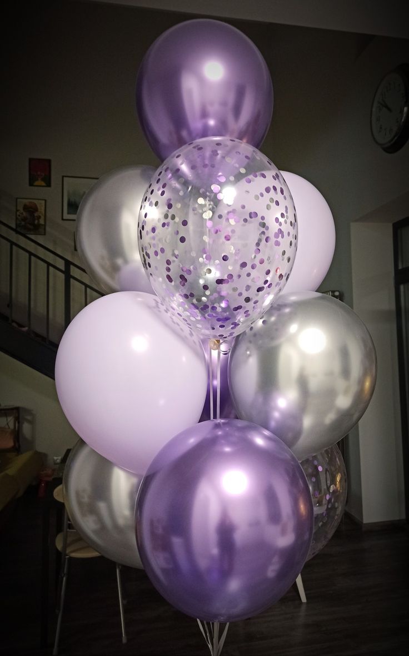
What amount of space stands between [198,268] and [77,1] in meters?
5.71

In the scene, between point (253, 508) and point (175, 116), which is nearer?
point (253, 508)

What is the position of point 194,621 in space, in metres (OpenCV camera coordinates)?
(-0.05, 1.45, 2.33)

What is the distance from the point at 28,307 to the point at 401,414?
12.0ft

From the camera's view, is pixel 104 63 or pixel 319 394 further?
pixel 104 63

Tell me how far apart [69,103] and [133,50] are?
97 cm

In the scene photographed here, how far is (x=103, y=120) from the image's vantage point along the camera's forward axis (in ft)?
18.5

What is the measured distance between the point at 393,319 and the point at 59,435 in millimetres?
3764

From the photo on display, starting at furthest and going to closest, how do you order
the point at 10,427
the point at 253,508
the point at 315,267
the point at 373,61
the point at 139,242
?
the point at 10,427 > the point at 373,61 > the point at 315,267 > the point at 139,242 > the point at 253,508

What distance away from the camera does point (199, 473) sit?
2.39 ft

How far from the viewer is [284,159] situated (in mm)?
4984

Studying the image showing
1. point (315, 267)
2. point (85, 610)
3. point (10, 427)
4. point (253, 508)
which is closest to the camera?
point (253, 508)

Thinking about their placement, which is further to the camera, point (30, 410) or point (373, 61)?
point (30, 410)

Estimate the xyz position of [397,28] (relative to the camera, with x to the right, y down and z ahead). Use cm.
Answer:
(77, -120, 188)

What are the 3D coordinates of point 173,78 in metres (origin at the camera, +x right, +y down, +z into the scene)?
(-0.06, -0.47, 0.88)

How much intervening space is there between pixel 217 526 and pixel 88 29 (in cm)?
617

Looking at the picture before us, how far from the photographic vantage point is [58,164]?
5594 millimetres

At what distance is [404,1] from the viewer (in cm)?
186

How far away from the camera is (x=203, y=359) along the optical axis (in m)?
0.89

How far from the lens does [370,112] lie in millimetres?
3303

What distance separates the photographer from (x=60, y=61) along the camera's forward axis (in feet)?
17.9

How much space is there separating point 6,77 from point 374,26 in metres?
4.90

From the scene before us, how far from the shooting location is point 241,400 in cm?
90
